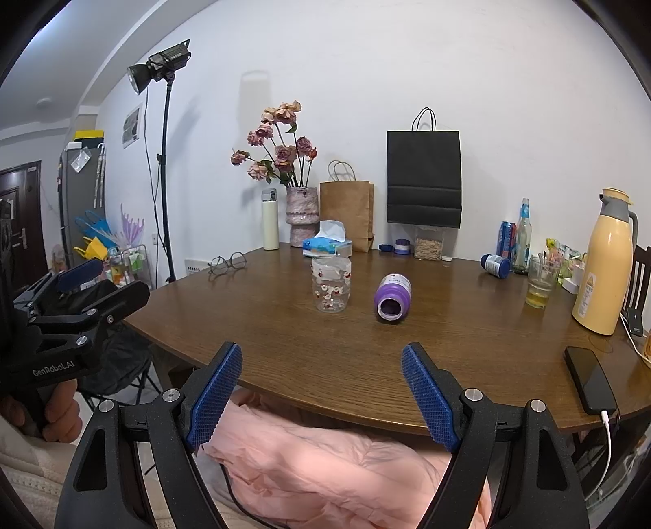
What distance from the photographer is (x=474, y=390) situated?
71mm

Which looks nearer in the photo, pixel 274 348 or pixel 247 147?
pixel 274 348

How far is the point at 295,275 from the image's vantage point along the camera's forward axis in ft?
2.171

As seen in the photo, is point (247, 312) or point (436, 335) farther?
point (247, 312)

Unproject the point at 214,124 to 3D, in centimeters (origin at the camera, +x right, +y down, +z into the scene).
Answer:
(-59.2, -84.2, 110.2)

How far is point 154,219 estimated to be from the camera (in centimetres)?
151.6

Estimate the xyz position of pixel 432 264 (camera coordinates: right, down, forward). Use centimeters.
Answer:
(36.6, -4.0, 76.9)

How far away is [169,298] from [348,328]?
1.359 feet

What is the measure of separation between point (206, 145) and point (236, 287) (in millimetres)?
1059

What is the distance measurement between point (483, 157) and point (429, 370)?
3.147ft

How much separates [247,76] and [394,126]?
0.824m

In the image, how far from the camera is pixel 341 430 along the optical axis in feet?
0.957

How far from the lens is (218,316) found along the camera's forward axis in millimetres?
435

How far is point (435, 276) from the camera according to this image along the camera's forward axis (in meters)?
0.651

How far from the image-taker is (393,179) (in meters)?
0.770

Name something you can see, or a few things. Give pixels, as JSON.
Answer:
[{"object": "charging phone", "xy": [590, 379]}, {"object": "clear cup", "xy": [330, 285]}, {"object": "drinking glass", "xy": [539, 281]}, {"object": "yellow thermos", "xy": [606, 265]}]

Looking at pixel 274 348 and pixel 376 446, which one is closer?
pixel 376 446

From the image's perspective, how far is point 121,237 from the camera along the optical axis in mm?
1800
